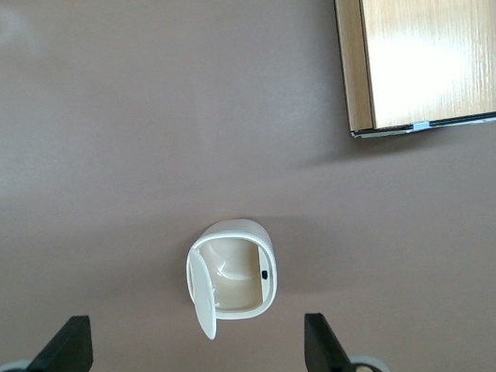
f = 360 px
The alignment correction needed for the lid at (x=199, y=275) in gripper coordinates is 28 mm to the left and 125 mm down.
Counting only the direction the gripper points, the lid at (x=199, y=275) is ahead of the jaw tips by 368 mm.
